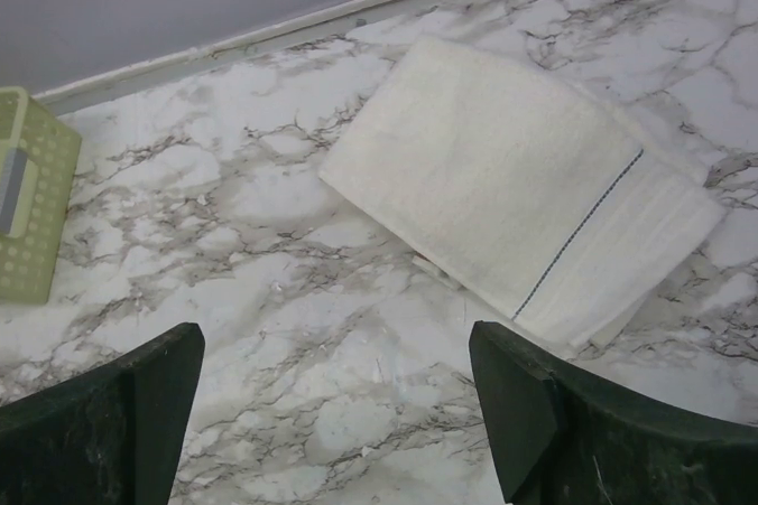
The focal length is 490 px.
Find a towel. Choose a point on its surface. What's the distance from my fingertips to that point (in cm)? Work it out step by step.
Where the fingertips would meet: at (336, 332), depth ≈ 14.9 cm
Towel: at (518, 179), depth ≈ 35.6 cm
Forward = object depth − fingertip depth = 35.6 − 14.9 = 20.7 cm
Right of the fingertips ≈ 12.4 cm
Down from the fingertips ≈ -8.6 cm
Straight-line distance = √(forward² + right² + down²) = √(20.7² + 12.4² + (-8.6)²) = 25.6 cm
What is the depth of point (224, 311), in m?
0.446
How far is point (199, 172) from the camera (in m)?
0.485
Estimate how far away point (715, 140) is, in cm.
37.1
